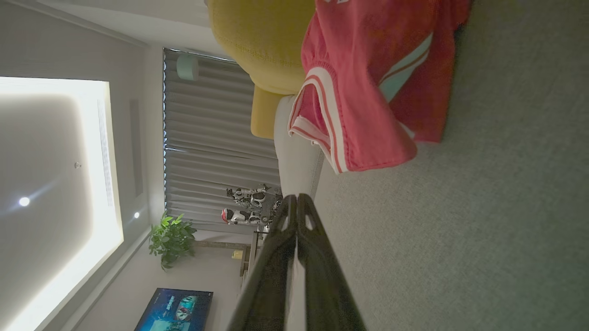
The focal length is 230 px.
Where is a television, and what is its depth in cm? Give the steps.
Pixel: (176, 311)
Opposite edges: (145, 309), (209, 309)
Size in pixels = 209 - 145 = 64 px
Actual size ~ 72.6 cm
Depth = focal length * actual size / size in pixels = 230 * 72.6 / 64 = 260.9 cm
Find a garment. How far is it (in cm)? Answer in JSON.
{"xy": [371, 105], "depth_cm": 14.0}
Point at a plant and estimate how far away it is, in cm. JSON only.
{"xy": [172, 240], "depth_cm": 350.1}
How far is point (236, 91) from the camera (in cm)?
361.8
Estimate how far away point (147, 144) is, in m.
3.641
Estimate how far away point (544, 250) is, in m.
0.101
